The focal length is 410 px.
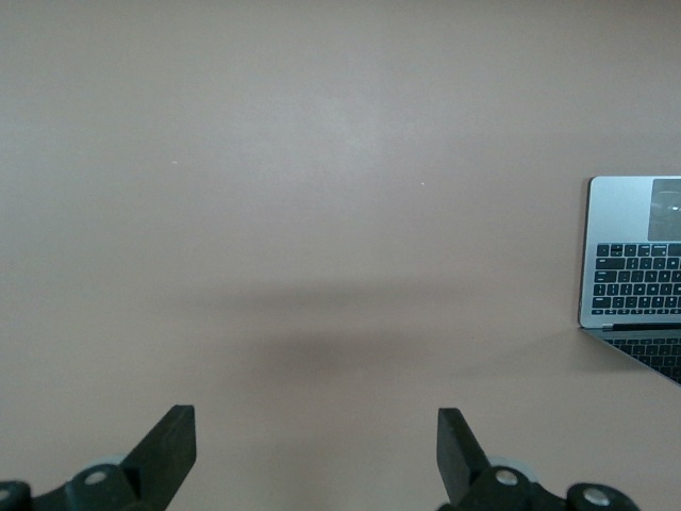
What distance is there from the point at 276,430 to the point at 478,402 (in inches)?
11.64

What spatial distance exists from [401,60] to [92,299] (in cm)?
52.4

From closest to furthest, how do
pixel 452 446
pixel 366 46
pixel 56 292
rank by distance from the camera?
pixel 452 446, pixel 366 46, pixel 56 292

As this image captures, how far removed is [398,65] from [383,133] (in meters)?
0.087

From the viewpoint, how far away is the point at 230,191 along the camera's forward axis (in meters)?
0.545

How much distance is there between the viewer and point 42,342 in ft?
1.866

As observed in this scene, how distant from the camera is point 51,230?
0.547 meters

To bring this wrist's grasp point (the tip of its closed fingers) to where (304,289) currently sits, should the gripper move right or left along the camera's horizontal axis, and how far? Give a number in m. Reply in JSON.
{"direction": "left", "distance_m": 0.043}

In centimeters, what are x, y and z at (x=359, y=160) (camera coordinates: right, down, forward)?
(2.0, -13.2, 54.3)

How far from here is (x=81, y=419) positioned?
586 mm

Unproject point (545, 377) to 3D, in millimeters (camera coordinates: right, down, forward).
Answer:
(291, 169, 592)

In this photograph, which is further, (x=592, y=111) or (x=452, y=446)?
(x=592, y=111)

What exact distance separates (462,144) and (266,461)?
0.526 meters

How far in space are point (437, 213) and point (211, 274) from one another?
1.042 ft

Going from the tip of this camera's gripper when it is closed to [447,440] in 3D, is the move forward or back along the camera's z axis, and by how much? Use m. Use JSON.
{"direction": "back", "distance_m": 0.028}

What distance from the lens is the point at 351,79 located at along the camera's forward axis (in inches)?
20.80

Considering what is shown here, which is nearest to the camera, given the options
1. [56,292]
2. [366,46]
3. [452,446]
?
[452,446]

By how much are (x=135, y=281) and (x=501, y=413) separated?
0.551 metres

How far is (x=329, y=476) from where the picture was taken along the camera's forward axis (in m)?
0.606

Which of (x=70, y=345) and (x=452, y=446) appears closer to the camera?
(x=452, y=446)

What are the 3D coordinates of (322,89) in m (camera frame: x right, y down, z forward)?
(-0.027, -0.219, 0.529)

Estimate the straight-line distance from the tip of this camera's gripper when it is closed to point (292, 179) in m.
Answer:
0.420

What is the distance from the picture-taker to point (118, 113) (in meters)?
0.528

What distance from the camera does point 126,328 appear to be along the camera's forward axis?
568mm

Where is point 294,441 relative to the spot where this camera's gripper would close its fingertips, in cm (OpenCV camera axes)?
(-6.2, 20.1, 43.3)

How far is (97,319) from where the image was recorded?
0.566 meters

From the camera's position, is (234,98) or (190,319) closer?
(234,98)
